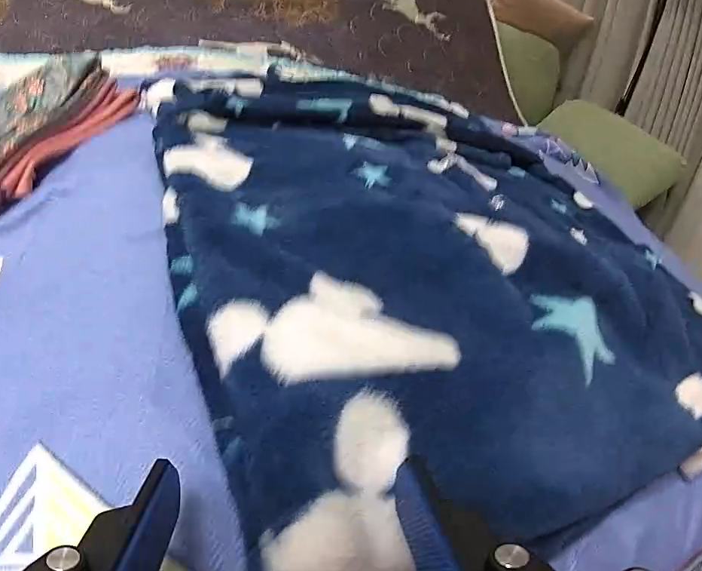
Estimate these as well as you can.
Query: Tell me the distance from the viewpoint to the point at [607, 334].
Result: 0.196 metres.
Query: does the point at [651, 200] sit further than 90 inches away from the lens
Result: No.
